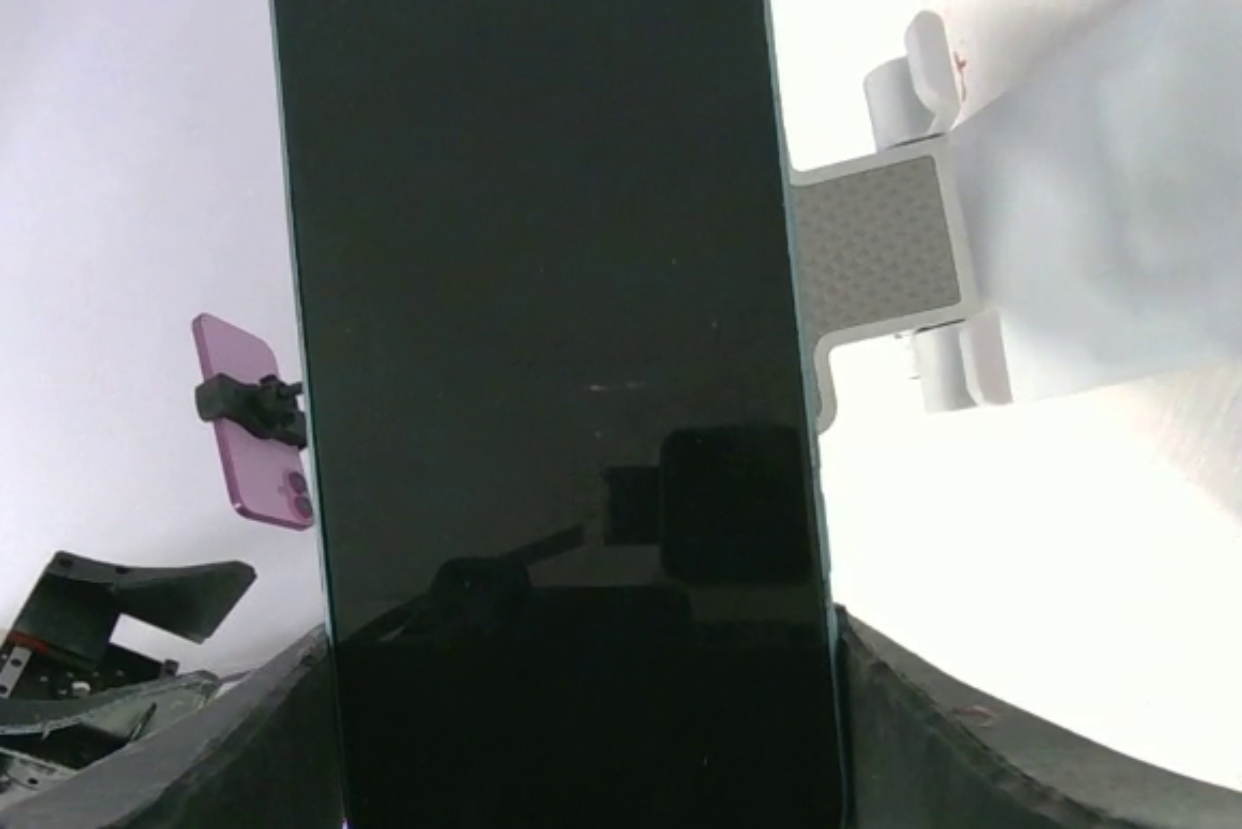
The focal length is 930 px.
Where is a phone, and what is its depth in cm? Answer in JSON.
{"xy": [559, 386], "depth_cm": 12.3}
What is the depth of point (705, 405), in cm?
12.3
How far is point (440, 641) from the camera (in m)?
0.124
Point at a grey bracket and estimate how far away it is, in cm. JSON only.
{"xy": [876, 204], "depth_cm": 16.6}
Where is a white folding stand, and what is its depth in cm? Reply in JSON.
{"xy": [1204, 204], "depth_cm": 15.7}
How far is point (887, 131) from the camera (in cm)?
17.1
